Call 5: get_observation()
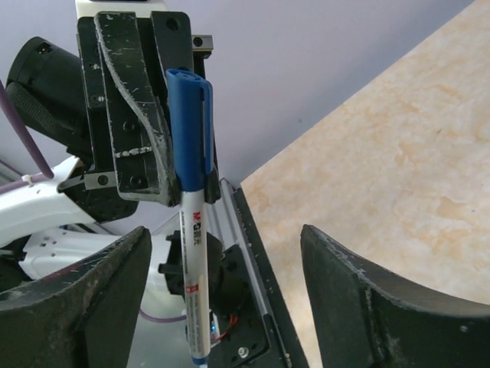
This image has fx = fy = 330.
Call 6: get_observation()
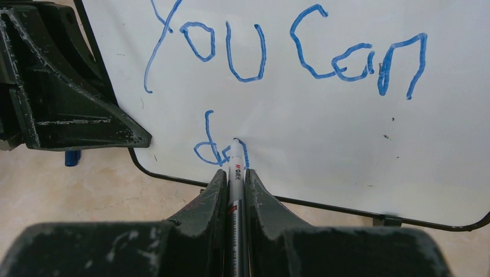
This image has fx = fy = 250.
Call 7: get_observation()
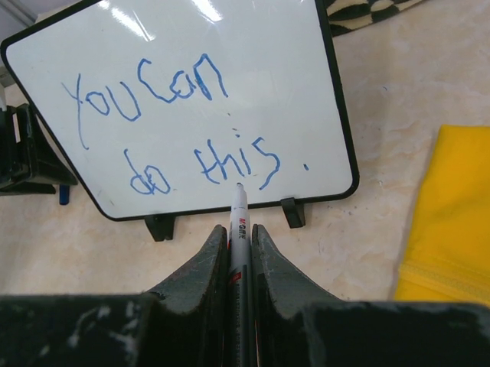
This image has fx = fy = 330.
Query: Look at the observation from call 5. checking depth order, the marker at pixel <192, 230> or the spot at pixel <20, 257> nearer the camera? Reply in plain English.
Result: Closer: the marker at pixel <192, 230>
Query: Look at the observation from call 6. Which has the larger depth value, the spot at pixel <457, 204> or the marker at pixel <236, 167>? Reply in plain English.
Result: The more distant is the spot at pixel <457, 204>.
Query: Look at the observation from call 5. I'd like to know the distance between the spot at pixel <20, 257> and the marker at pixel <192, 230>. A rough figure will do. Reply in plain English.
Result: 40 centimeters
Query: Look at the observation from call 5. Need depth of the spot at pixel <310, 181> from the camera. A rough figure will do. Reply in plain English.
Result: Approximately 59 centimeters.
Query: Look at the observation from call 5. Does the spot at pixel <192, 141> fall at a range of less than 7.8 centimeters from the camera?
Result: No
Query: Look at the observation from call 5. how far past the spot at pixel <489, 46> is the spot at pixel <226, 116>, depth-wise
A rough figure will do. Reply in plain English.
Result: Approximately 17 centimeters.
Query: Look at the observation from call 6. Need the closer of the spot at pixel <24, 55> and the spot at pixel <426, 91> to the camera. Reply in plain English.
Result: That's the spot at pixel <426, 91>.
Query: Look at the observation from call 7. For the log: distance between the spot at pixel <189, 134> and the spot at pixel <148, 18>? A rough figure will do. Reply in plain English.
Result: I'd say 10 centimeters.
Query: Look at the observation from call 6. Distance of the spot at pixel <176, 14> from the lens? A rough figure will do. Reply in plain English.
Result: The spot at pixel <176, 14> sits about 15 centimeters away.
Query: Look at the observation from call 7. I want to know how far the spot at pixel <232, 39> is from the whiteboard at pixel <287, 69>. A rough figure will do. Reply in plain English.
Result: 4 centimeters or so.
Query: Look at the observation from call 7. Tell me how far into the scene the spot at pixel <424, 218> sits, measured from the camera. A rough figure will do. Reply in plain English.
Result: Roughly 25 centimeters.
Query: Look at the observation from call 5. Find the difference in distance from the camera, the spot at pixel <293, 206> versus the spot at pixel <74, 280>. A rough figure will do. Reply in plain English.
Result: Estimated 49 centimeters.
